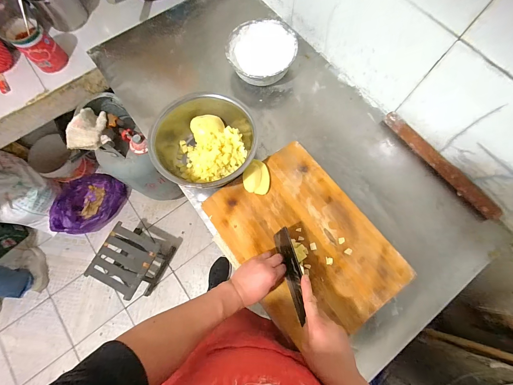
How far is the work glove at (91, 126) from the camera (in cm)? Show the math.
Opposite edges: (66, 139), (111, 139)
Real size ≈ 15.4 cm
Size in the image = 111 - 66 = 45 px
Focal length ≈ 240 px
Distance from the camera = focal length · real size / size in the image = 240 · 15.4 / 45 = 82.1 cm
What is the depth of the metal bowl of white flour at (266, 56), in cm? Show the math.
Opposite edges: (225, 52), (297, 52)
Real size ≈ 21.1 cm
Size in the image = 297 - 225 = 72 px
Distance from the camera = focal length · real size / size in the image = 240 · 21.1 / 72 = 70.3 cm
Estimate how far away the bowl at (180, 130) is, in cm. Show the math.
Opposite edges: (147, 140), (257, 140)
Real size ≈ 28.2 cm
Size in the image = 257 - 147 = 110 px
Distance from the camera = focal length · real size / size in the image = 240 · 28.2 / 110 = 61.5 cm
